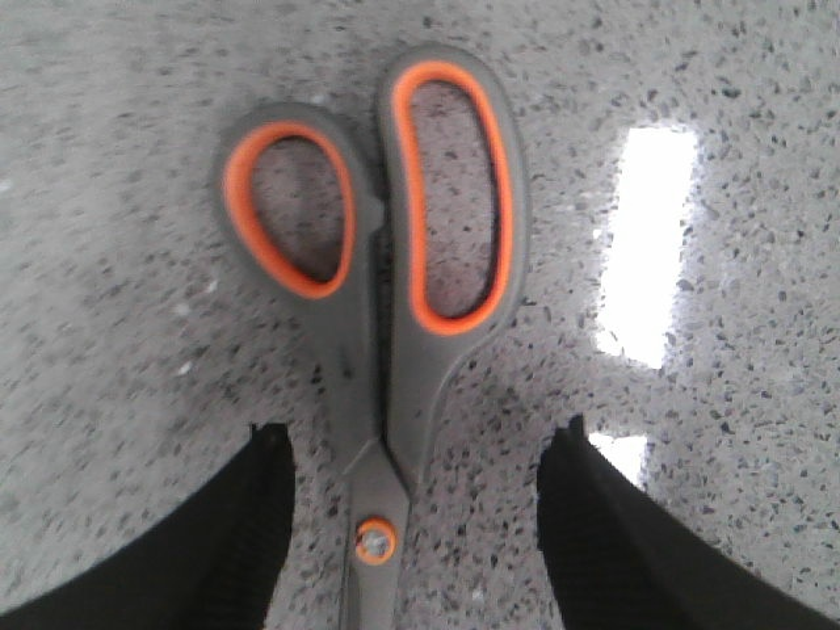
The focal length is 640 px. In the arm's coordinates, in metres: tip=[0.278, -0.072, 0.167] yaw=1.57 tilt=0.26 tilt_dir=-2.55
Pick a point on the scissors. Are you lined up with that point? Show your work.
Scissors: at (394, 328)
Going straight down, the gripper lands at: (441, 400)
Gap right in the image ~ -0.012 m
Gap up in the image ~ 0.017 m
Image right, in the arm's axes = (cos(yaw), sin(yaw)) = (cos(1.57), sin(1.57)) = (0.001, 1.000)
Image up, in the arm's axes = (-sin(yaw), cos(yaw)) = (-1.000, 0.001)
Move = gap right * image right + gap up * image up = -0.012 * (0.001, 1.000) + 0.017 * (-1.000, 0.001) = (-0.017, -0.012) m
New position = tip + move = (0.278, -0.072) + (-0.017, -0.012) = (0.261, -0.084) m
Distance to move = sqrt((-0.017)**2 + (-0.012)**2) = 0.021 m
Lined up (within 0.02 m)? 0.021 >= 0.02, so no
